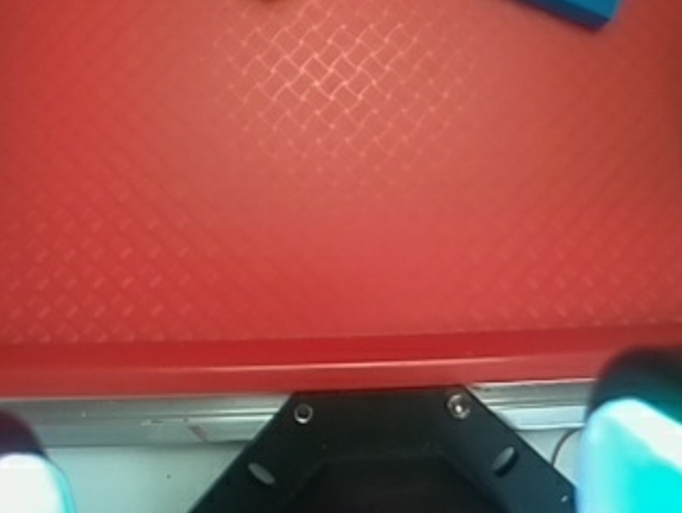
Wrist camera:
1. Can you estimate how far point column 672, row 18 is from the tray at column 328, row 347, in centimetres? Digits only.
20.2
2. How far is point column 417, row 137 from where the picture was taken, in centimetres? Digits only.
28.9
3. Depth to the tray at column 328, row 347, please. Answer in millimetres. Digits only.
284
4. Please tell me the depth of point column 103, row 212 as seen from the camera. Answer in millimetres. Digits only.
284
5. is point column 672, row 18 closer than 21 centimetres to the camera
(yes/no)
No.
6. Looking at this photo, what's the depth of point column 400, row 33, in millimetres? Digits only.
287
